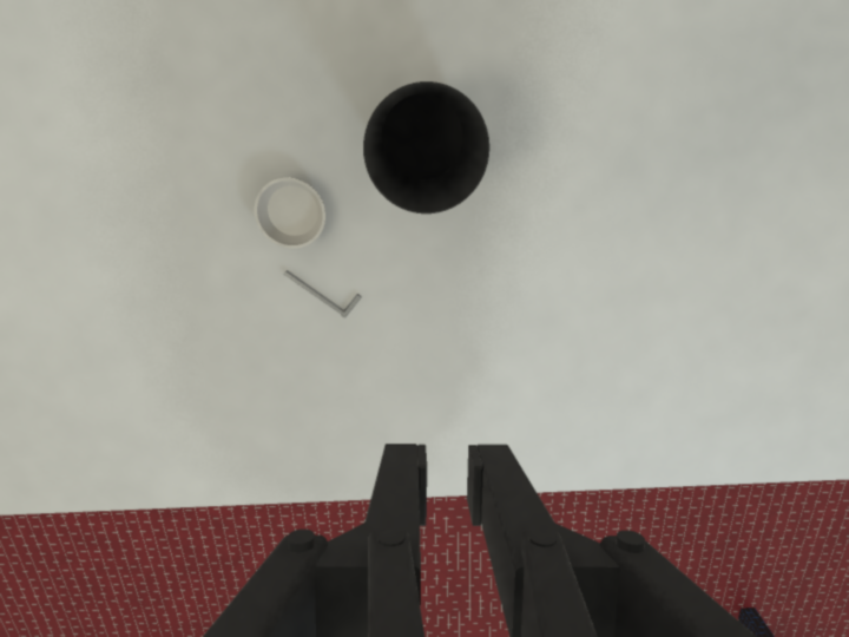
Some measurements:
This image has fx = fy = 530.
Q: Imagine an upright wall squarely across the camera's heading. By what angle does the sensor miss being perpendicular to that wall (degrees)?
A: 22 degrees
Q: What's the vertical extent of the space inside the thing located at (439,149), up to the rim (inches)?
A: 4.2 inches
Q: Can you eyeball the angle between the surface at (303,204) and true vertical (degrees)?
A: 90 degrees
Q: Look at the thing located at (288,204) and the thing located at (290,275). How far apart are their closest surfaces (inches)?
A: 0.9 inches
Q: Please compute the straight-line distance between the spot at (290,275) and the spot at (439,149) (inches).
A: 6.0 inches
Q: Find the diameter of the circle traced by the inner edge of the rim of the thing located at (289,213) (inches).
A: 1.9 inches
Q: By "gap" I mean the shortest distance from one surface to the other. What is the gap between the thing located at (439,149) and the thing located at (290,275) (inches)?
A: 4.0 inches
